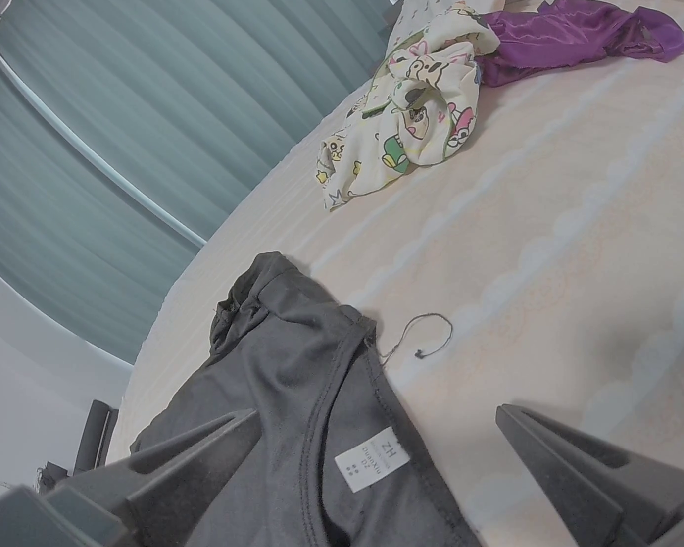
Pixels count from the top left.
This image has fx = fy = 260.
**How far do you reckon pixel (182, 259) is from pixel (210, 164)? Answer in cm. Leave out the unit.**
66.0

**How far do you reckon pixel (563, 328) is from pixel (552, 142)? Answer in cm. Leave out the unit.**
15.2

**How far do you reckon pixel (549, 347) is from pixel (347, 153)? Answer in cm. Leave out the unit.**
28.0

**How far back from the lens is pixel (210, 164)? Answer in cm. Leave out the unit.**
134.9

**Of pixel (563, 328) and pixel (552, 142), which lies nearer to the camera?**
pixel (563, 328)

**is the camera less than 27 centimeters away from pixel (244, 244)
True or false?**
False

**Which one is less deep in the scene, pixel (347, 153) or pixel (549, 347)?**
pixel (549, 347)

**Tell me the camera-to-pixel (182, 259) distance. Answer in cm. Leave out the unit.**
160.0

